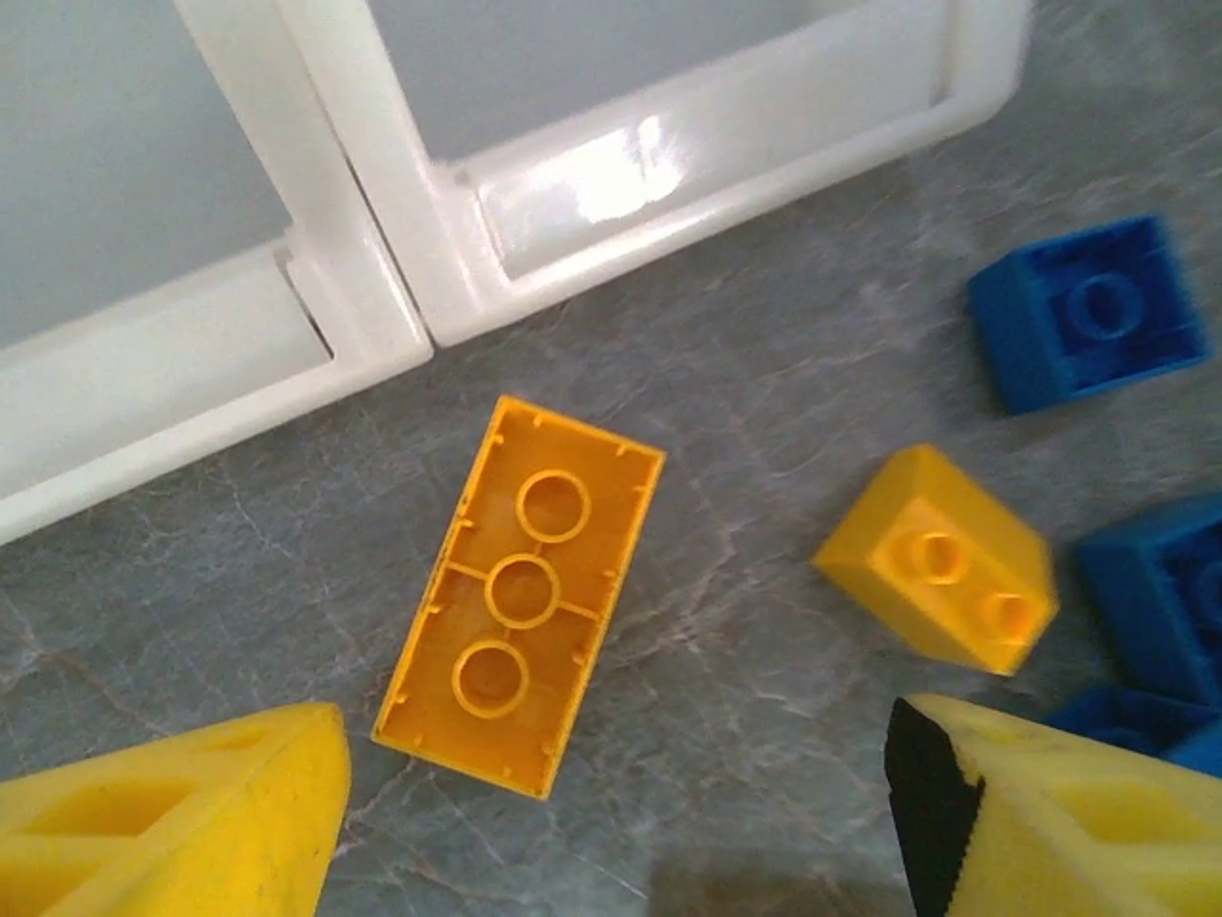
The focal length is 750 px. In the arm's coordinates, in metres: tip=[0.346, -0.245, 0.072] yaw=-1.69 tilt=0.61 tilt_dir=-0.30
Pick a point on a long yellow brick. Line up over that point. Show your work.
Long yellow brick: at (518, 598)
Where the gripper would land: (588, 692)
Error right in the image ~ -0.012 m
Error up in the image ~ 0.016 m
Image right, in the arm's axes = (cos(yaw), sin(yaw)) = (cos(-1.69), sin(-1.69)) = (-0.119, -0.993)
Image up, in the arm's axes = (-sin(yaw), cos(yaw)) = (0.993, -0.119)
Move = error right * image right + error up * image up = -0.012 * (-0.119, -0.993) + 0.016 * (0.993, -0.119) = (0.017, 0.010) m
Target = tip + move = (0.346, -0.245) + (0.017, 0.010) = (0.363, -0.235) m
Length of the move = sqrt(0.017**2 + 0.010**2) = 0.01972 m
Already lined up (within 0.02 m)? 0.01972 < 0.02, so yes
